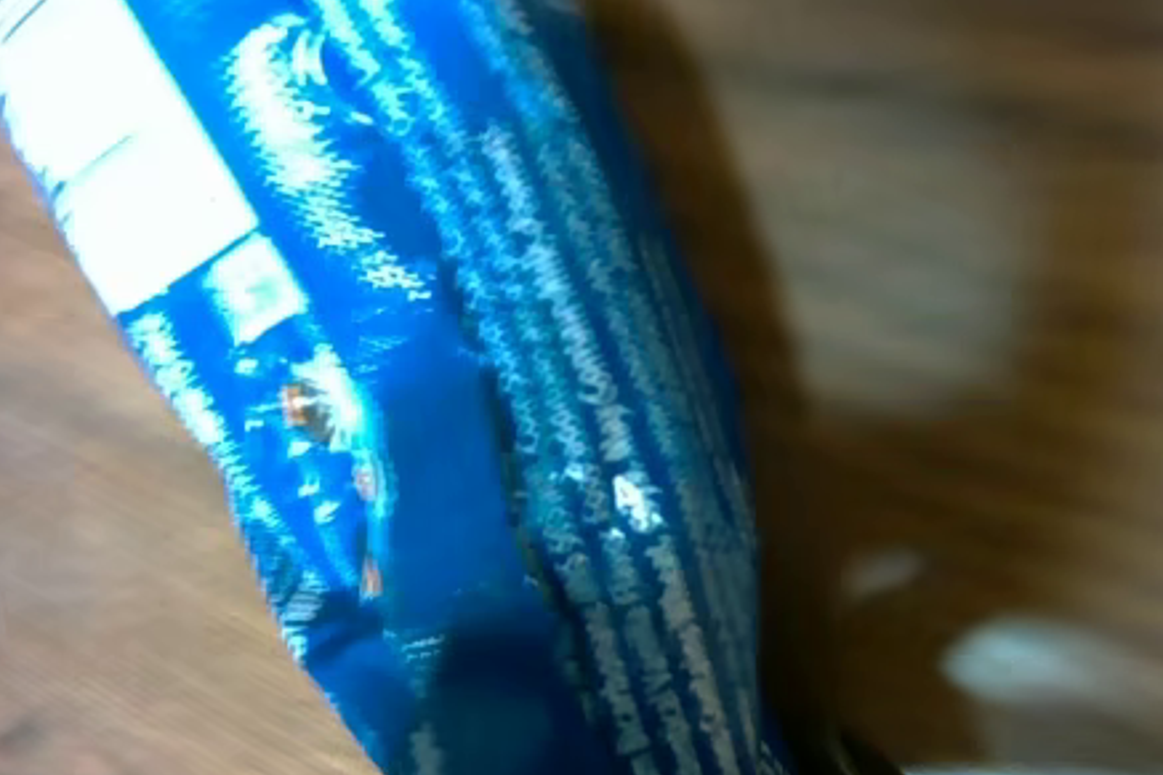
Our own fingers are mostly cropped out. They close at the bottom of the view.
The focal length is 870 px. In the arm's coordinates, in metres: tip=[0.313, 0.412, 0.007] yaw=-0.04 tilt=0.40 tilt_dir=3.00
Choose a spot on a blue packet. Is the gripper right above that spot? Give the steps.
Blue packet: pixel (326, 147)
Spot straight below the gripper: (707, 688)
Error right in the picture ≈ -0.023 m
Error up in the picture ≈ 0.065 m
Picture right, in the arm's axes = (cos(yaw), sin(yaw)) = (cos(-0.04), sin(-0.04)) = (0.999, -0.040)
Picture up, in the arm's axes = (-sin(yaw), cos(yaw)) = (0.040, 0.999)
Move = error right × picture right + error up × picture up = -0.023 × (0.999, -0.040) + 0.065 × (0.040, 0.999) = (-0.020, 0.066) m
New position = tip + move = (0.313, 0.412) + (-0.020, 0.066) = (0.293, 0.478) m
Length of the move = √((-0.020)² + 0.066²) = 0.069 m
Lined up (within 0.02 m)? 0.069 ≥ 0.02, so no
